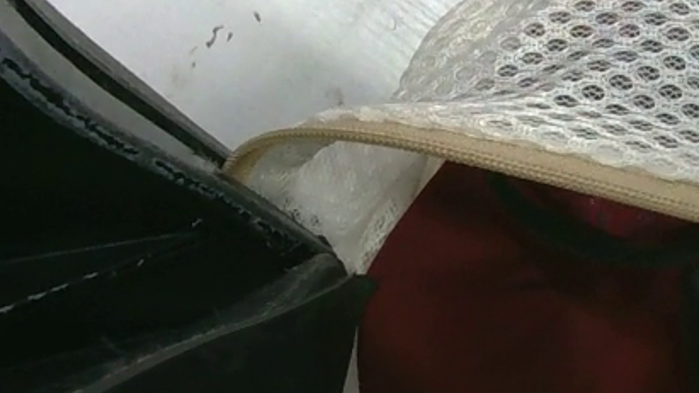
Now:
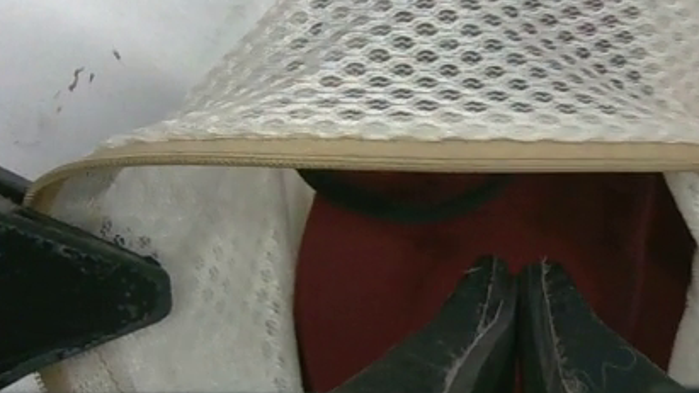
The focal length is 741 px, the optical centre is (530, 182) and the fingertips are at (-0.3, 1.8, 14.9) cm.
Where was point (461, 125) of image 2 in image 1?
out of view
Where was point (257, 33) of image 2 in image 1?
[486, 39]
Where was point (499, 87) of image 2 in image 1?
out of view
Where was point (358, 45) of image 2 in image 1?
[599, 68]
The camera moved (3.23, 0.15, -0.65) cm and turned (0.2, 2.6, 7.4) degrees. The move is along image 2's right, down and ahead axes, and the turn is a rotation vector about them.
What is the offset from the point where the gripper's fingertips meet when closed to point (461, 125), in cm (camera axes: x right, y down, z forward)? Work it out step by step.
Same point in image 1: out of view, so can't triangulate
Estimated depth ≈ 13.0 cm
Right of the camera = (x − centre x) × depth / focal length = (461 − 530) × 13.0 / 741 = -1.2 cm
Down from the camera = (y − centre y) × depth / focal length = (125 − 182) × 13.0 / 741 = -1.0 cm
Offset = (right, down, depth) − fingertips = (-1.2, -1.0, 13.0) − (-0.3, 1.8, 14.9) = (-0.9, -2.8, -1.9) cm
Between the fingers? no
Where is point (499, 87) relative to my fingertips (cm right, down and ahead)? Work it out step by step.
Same point in image 1: out of view, so can't triangulate
Estimated depth ≈ 13.5 cm
Right of the camera = (x − centre x) × depth / focal length = (499 − 530) × 13.5 / 741 = -0.6 cm
Down from the camera = (y − centre y) × depth / focal length = (87 − 182) × 13.5 / 741 = -1.7 cm
Offset = (right, down, depth) − fingertips = (-0.6, -1.7, 13.5) − (-0.3, 1.8, 14.9) = (-0.3, -3.5, -1.4) cm
Between the fingers? no
